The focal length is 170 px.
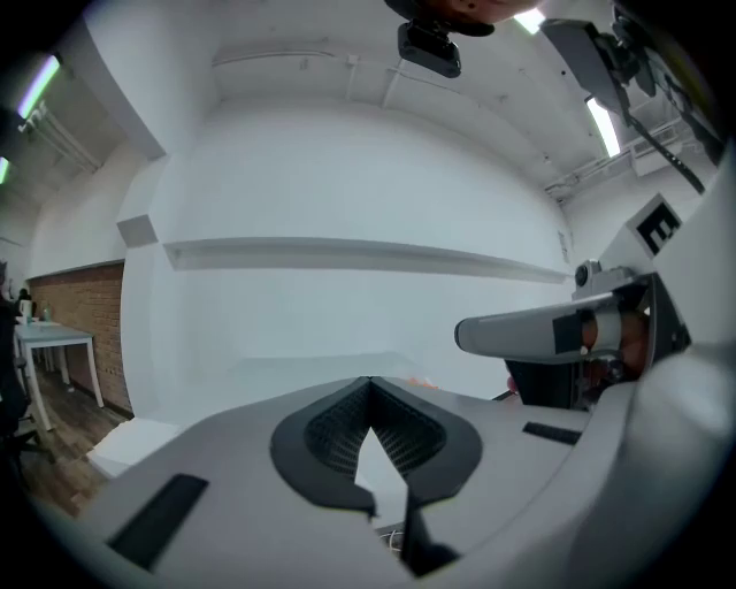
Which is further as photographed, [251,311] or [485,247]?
[485,247]

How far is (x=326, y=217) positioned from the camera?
99.8 centimetres

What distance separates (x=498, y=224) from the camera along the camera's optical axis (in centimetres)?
139.8

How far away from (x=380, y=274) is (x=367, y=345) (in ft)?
1.65

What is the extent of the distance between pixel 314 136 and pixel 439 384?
219.5 cm

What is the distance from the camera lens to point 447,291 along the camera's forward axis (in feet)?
4.38

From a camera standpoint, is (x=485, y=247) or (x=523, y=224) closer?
(x=485, y=247)

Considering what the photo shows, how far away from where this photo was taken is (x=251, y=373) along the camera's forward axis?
2.289ft

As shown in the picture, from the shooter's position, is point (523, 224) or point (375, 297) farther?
point (523, 224)

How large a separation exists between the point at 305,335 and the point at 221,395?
0.62 meters

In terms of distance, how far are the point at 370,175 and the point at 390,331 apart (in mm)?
1131

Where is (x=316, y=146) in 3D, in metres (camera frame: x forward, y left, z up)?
(1.024, 0.381, 1.084)

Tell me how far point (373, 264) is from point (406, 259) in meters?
0.27

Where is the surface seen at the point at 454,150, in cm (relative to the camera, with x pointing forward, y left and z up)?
(138.3, -89.6, 149.1)

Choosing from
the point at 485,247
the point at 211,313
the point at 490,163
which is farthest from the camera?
the point at 490,163

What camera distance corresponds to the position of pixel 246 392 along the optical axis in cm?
51.4

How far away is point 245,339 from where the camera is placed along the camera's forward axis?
953 millimetres

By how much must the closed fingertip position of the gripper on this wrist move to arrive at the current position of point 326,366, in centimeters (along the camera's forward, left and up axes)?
(78.2, 24.1, -34.8)

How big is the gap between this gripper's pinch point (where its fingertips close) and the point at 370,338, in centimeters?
107.2

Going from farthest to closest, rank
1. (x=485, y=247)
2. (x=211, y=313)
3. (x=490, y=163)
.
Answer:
(x=490, y=163) → (x=485, y=247) → (x=211, y=313)

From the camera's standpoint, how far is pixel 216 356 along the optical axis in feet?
2.91

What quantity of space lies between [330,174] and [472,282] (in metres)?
1.44

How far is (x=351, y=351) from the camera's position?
111.2 centimetres

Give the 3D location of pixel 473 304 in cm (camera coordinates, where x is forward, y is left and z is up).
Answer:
(139.3, -92.5, -9.7)

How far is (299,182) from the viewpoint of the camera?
3.198 ft

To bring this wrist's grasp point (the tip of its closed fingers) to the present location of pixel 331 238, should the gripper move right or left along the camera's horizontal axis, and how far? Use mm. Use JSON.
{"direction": "left", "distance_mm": 228}

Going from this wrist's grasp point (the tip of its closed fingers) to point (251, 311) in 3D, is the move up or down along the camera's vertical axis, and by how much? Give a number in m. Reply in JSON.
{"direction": "down", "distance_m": 0.061}
